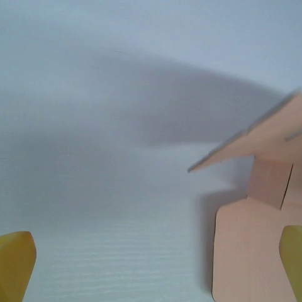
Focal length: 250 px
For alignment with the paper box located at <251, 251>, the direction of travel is right.
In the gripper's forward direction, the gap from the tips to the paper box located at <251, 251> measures 11 cm.
